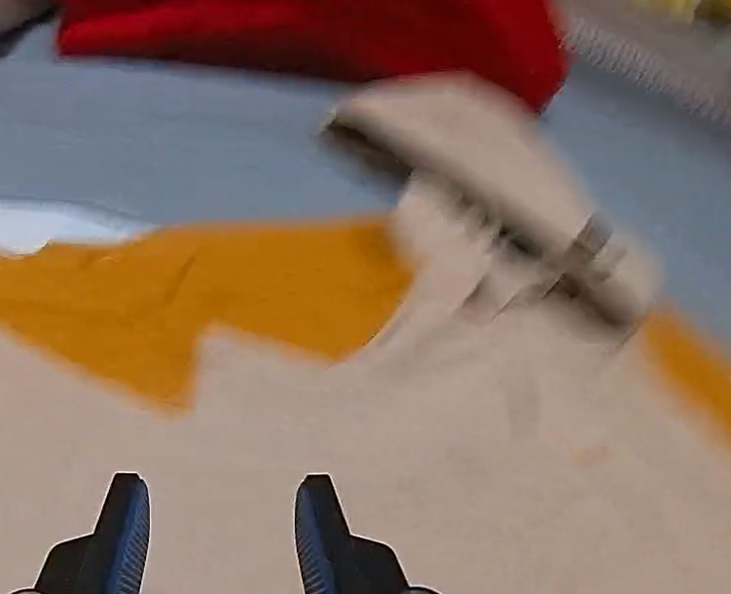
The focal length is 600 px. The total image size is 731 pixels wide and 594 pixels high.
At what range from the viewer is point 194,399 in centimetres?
31.5

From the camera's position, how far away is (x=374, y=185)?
533mm

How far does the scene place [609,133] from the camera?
0.796 m

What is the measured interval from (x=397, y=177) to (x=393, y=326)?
209 millimetres

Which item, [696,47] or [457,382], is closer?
[457,382]

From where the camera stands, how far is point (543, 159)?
0.557 metres

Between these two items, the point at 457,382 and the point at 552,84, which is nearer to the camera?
the point at 457,382

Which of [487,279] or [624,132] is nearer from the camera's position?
[487,279]

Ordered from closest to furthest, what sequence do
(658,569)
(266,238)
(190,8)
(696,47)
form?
1. (658,569)
2. (266,238)
3. (190,8)
4. (696,47)

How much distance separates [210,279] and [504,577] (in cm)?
25.9

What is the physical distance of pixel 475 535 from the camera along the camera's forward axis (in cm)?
31.9

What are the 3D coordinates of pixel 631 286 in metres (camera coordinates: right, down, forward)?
(0.208, -0.011, 0.435)

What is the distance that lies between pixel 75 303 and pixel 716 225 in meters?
0.784

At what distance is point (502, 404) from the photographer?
0.385 meters

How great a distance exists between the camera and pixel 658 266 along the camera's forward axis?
594mm

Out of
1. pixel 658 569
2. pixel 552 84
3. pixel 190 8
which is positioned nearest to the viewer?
pixel 658 569

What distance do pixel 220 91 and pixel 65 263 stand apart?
294 mm

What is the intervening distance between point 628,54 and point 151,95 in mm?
978

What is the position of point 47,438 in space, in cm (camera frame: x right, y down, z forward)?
(-16.9, 7.6, 28.3)

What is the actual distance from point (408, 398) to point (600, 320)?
0.198 meters

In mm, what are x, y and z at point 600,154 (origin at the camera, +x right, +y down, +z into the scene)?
(315, -186, 736)

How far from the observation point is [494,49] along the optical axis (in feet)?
1.909

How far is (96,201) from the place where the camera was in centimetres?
42.4
